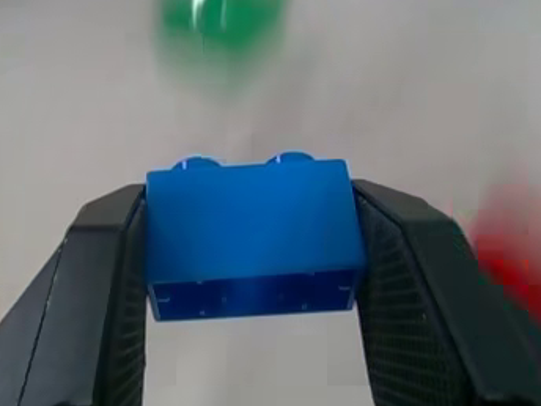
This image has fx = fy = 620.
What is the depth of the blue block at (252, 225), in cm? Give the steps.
True span ≈ 2.3 cm
Endpoints: (249, 164), (257, 315)
Apparent span = √((257 − 249)² + (315 − 164)²) = 151 px
Distance = focal length × true span / apparent span = 620 × 2.3 / 151 = 9.4 cm
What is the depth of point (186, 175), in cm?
9.6
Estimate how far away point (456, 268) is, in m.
0.07
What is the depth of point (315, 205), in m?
0.09
